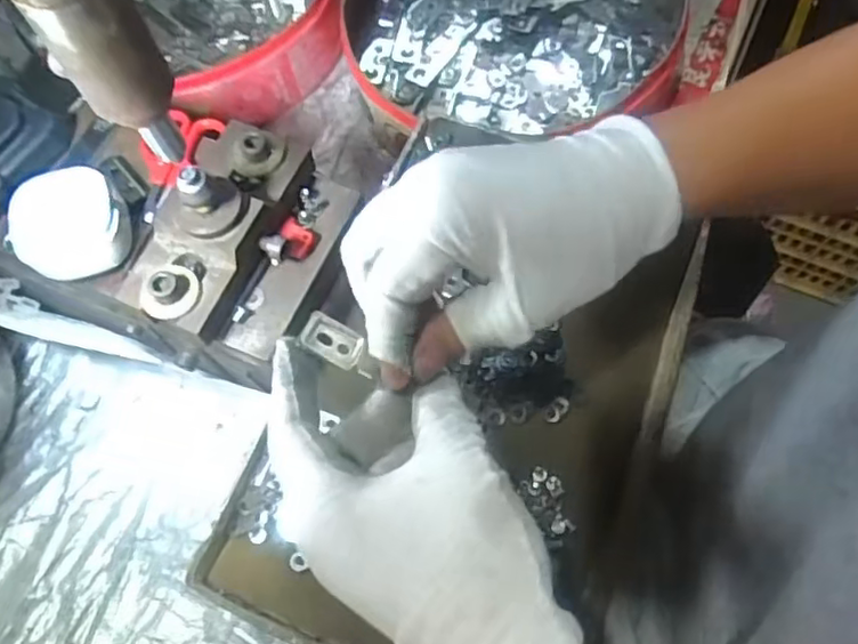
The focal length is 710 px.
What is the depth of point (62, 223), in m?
0.36
